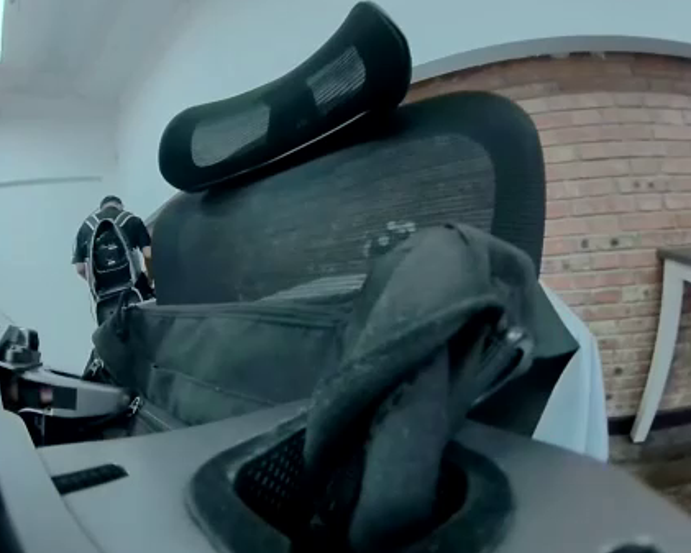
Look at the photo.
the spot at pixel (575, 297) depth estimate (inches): 24.1
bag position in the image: (396, 360)
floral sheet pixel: not in view
